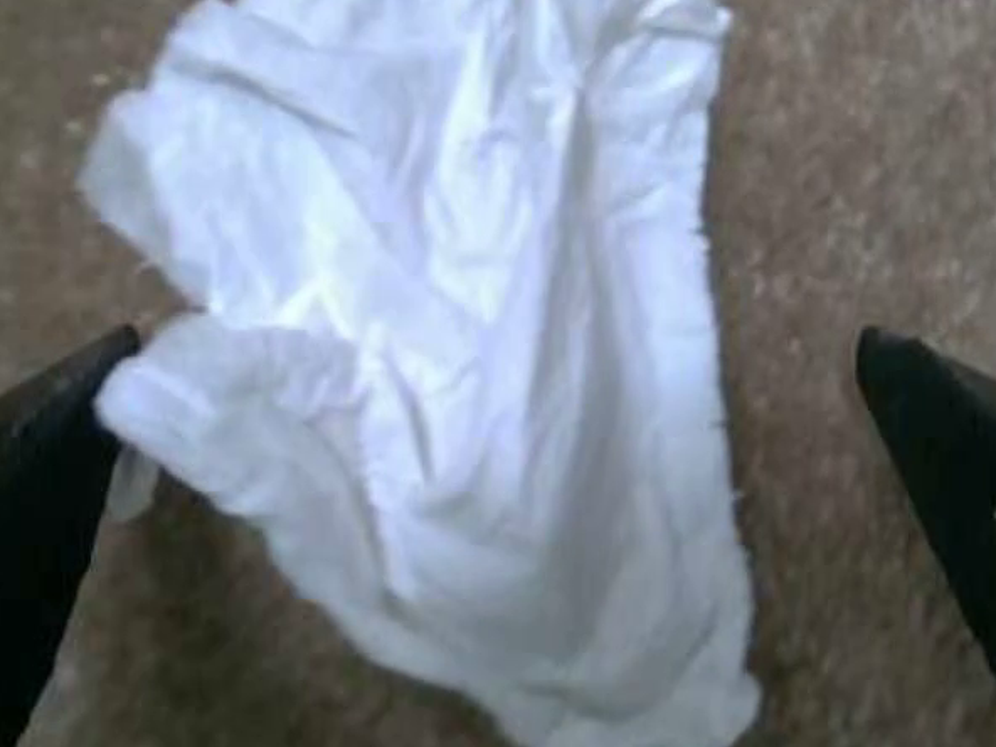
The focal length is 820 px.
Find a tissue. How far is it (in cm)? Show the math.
Pixel: (458, 310)
Edges: (169, 330), (713, 305)
Apparent span = sqrt((713 - 169)**2 + (330 - 305)**2) = 545 px
Physical span ~ 7.3 cm
Distance from the camera = focal length * physical span / apparent span = 820 * 7.3 / 545 = 11.0 cm
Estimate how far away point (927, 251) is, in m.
0.13
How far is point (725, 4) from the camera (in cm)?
13.4
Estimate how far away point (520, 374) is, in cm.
10.6
